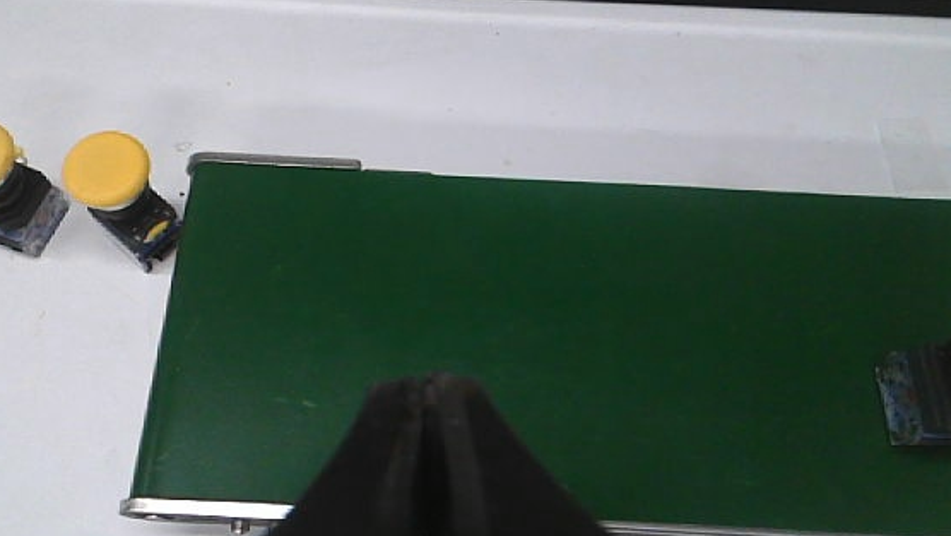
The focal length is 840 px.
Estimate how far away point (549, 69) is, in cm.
49.1
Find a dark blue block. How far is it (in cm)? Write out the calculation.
Position in the image: (922, 393)
Edge pixels: (919, 346), (919, 446)
Span in pixels = 446 - 346 = 100 px
Actual span: about 3.8 cm
Distance = focal length * actual span / span in pixels = 840 * 3.8 / 100 = 31.9 cm
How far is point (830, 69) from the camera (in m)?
0.495
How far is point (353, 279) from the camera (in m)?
0.360
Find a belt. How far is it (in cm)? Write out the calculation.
Position in the image: (555, 350)
Edge pixels: (163, 337), (927, 378)
Span in pixels = sqrt((927 - 163)^2 + (378 - 337)^2) = 765 px
Actual span: about 30.4 cm
Distance = focal length * actual span / span in pixels = 840 * 30.4 / 765 = 33.4 cm
